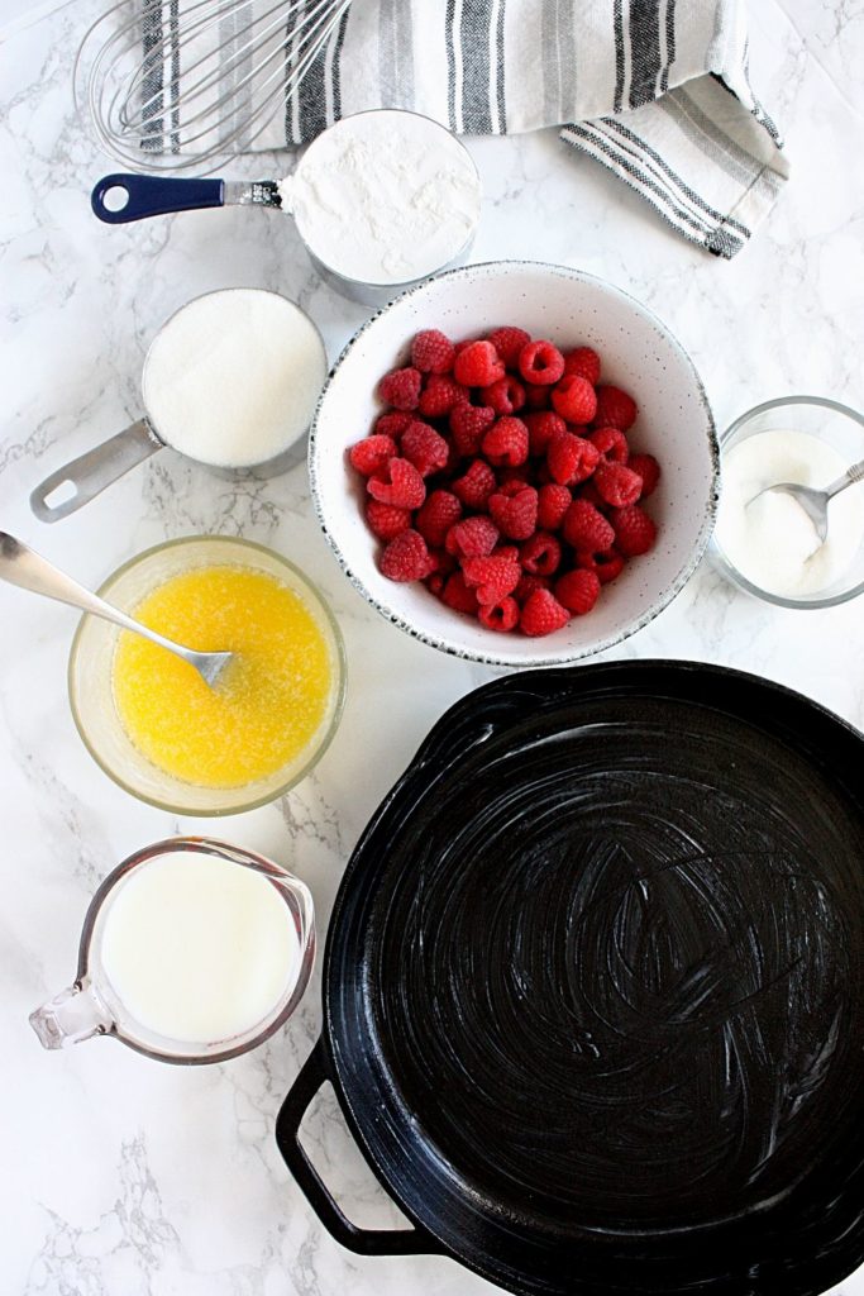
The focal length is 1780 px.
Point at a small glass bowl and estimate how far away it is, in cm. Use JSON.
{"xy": [100, 676], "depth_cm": 81.3}
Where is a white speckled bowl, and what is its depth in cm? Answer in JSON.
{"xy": [652, 432], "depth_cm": 78.1}
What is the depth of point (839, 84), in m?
0.841
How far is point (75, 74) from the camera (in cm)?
83.4
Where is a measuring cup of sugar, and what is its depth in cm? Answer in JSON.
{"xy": [211, 396], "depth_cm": 79.6}
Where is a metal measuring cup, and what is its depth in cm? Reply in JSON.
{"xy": [266, 194], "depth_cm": 78.6}
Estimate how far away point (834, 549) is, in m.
0.816
